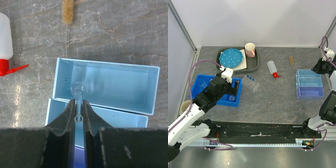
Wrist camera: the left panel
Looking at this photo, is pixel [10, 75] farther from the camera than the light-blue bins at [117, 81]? Yes
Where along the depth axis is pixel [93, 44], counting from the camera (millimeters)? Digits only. 306
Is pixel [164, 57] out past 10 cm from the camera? Yes
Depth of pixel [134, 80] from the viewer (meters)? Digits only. 0.277
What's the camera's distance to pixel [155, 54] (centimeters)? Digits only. 27.5
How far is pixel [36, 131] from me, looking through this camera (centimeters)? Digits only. 3.9
